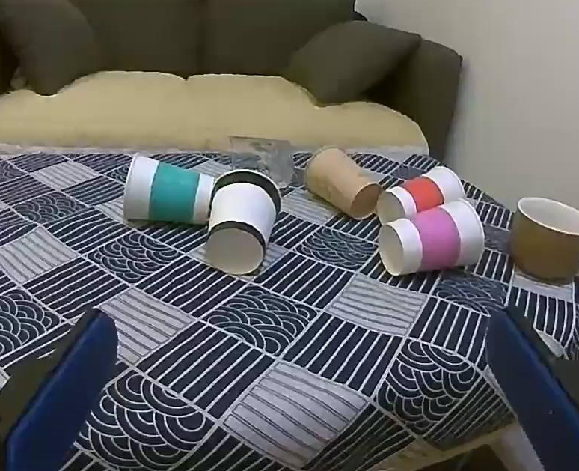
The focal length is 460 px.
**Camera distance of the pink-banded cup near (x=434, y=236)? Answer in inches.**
The pink-banded cup near (x=434, y=236) sits about 17.3 in away.

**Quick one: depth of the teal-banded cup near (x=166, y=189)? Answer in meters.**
It's 0.475 m away.

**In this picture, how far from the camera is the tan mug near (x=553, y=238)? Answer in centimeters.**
Around 44.0 cm.

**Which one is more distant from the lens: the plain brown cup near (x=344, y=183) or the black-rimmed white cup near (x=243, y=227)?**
I think the plain brown cup.

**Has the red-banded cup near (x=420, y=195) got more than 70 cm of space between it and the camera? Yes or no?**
No.

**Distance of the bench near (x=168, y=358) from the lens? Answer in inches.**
Approximately 12.8 in.

